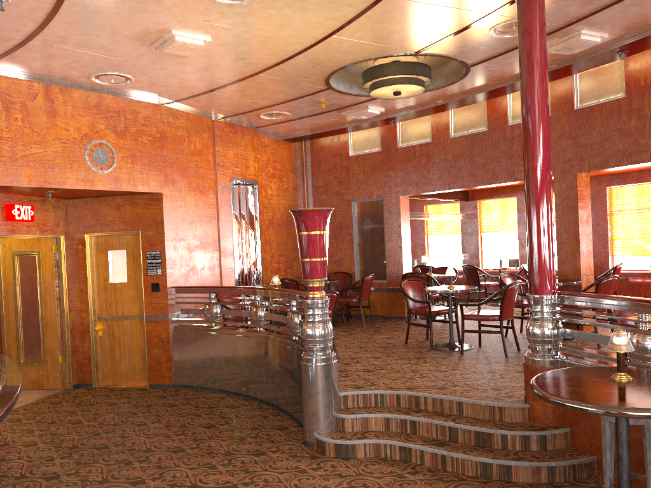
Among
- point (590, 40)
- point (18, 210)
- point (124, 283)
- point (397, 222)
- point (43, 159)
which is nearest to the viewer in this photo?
point (590, 40)

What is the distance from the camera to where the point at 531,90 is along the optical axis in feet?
14.1

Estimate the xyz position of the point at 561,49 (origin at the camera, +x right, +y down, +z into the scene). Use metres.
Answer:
(2.33, -2.00, 5.57)

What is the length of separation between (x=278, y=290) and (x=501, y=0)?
3.38 meters

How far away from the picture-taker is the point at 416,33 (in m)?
5.18

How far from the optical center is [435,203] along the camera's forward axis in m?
10.5

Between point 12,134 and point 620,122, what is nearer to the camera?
point 12,134

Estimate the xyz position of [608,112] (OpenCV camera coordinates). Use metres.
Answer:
(3.34, -1.65, 6.65)

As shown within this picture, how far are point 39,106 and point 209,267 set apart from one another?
2.93 meters

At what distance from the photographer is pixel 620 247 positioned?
9.44m

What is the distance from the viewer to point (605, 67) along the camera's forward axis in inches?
264

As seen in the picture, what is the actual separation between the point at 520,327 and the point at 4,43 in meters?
6.67

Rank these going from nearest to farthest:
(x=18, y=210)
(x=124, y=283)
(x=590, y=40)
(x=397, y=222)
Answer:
(x=590, y=40) → (x=18, y=210) → (x=124, y=283) → (x=397, y=222)

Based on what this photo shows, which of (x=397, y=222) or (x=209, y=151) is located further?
(x=397, y=222)

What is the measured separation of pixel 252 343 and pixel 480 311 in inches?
104

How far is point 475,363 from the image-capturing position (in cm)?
586

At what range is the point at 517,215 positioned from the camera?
1077 cm

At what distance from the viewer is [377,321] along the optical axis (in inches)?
367

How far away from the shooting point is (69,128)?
6.15 metres

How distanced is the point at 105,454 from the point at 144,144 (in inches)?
144

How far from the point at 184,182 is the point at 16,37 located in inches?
112

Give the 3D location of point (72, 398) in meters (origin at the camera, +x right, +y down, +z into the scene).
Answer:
(-3.06, 1.77, 6.82)

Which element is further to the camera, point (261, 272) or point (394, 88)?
point (261, 272)
